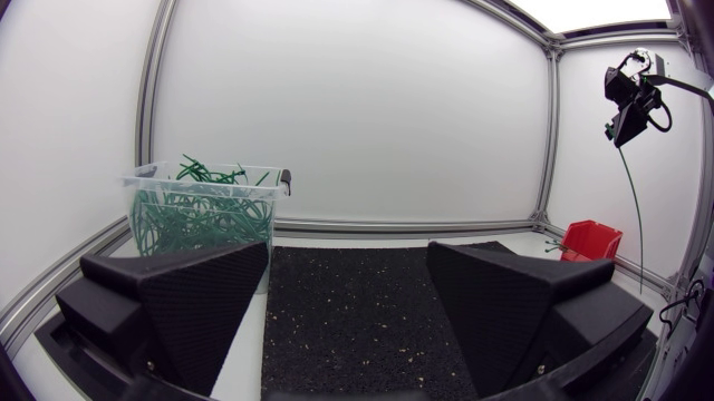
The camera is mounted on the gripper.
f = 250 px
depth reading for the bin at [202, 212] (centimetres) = 30
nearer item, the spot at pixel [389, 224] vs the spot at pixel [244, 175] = spot at pixel [244, 175]
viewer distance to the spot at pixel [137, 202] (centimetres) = 28
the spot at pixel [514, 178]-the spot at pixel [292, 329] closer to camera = spot at pixel [292, 329]
